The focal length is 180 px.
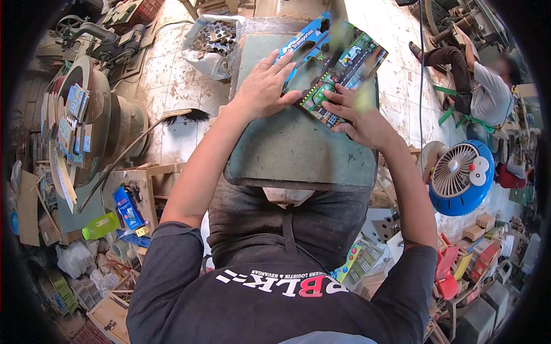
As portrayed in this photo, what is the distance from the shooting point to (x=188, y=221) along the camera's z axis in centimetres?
27.5

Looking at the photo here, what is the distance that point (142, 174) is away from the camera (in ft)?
1.866

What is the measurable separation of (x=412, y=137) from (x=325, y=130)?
1.129 m

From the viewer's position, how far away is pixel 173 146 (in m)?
1.042

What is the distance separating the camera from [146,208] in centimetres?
58.7

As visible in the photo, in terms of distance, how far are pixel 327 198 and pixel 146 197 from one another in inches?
27.49

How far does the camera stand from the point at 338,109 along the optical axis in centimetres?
32.3

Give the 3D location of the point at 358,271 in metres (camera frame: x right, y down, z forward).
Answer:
(0.578, 0.695, 1.042)

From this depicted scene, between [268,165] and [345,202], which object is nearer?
[268,165]

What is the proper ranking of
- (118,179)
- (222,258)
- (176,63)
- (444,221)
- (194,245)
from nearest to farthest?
1. (194,245)
2. (222,258)
3. (118,179)
4. (176,63)
5. (444,221)

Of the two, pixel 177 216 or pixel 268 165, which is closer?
pixel 177 216

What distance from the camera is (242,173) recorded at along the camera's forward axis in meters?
0.385

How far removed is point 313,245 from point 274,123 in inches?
12.80

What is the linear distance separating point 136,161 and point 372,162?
1.490 meters

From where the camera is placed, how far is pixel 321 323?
0.169 metres

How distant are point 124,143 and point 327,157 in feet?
3.671

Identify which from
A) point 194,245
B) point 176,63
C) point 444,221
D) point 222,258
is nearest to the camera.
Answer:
point 194,245

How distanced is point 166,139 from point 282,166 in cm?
105.4

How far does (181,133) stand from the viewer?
1.034 meters

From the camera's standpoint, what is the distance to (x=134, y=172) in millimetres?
567

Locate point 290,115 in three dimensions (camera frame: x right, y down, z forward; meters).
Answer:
(0.027, -0.129, 0.371)

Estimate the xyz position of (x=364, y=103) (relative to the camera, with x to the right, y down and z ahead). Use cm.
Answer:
(17.0, -14.2, 30.2)

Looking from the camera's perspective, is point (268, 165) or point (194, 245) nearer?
point (194, 245)
